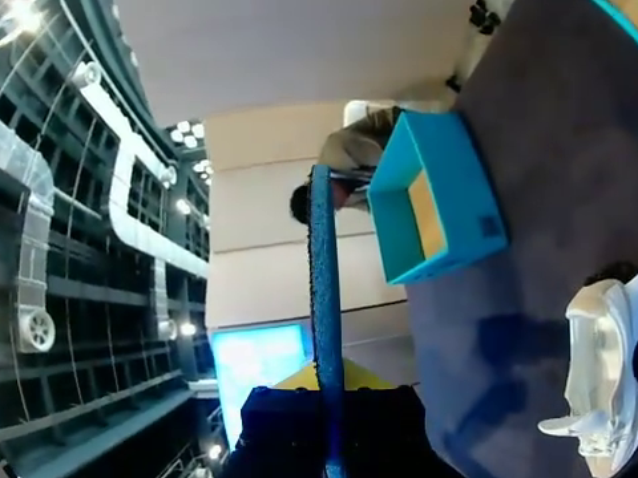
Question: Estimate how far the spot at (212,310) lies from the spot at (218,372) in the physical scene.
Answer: 0.48 m or so.

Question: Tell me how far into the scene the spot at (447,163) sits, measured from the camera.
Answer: Its depth is about 0.47 m.

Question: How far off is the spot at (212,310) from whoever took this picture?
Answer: The spot at (212,310) sits about 1.96 m away.

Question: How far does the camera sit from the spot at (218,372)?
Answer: Its depth is about 1.68 m.

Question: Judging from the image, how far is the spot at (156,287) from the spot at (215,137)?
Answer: That's roughly 4.48 m.

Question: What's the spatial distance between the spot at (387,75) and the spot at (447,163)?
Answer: Around 1.23 m.

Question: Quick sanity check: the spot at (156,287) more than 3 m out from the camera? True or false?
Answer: true

